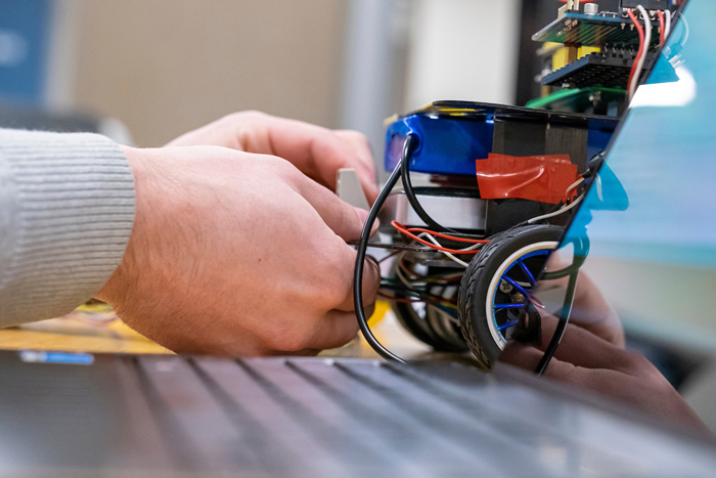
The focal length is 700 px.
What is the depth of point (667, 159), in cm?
23.7
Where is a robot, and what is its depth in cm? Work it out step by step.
Location: (476, 216)
Edges: (398, 359), (535, 110)
Span in pixels = sqrt((535 - 398)^2 + (359 - 110)^2) = 284 px
Actual span ≈ 13.0 cm
Distance from the camera = focal length * actual span / span in pixels = 700 * 13.0 / 284 = 32.0 cm
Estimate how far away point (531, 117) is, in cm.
31.7
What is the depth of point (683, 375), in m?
0.22
